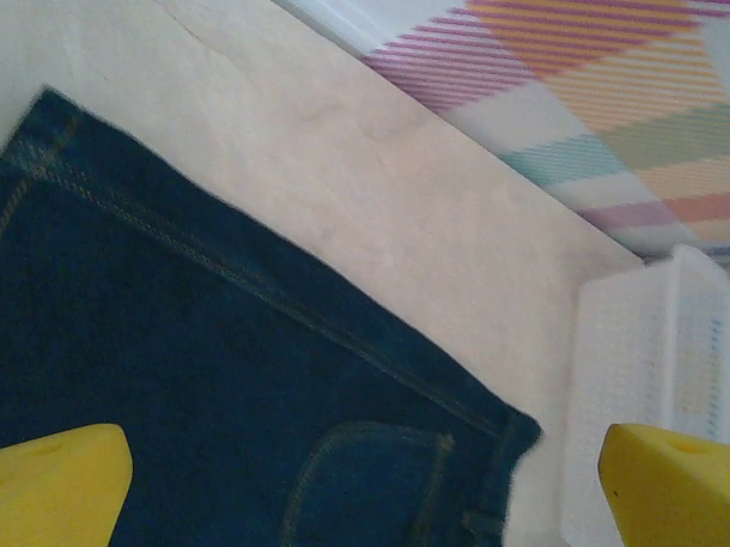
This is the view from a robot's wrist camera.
1. Could you check if the spot at <639, 7> is closer to the camera than 380mm?
yes
2. Let me check the distance from the spot at <558, 211> to the spot at <72, 52>.
447mm
3. Compute the depth of the spot at <34, 289> in camera coordinates.
183mm
4. More than 220mm between the camera and the spot at <558, 211>?
yes
5. is the camera less than 400mm away from the spot at <23, 37>
yes
6. The spot at <417, 413> and the spot at <72, 52>: which is further from the camera?
the spot at <417, 413>
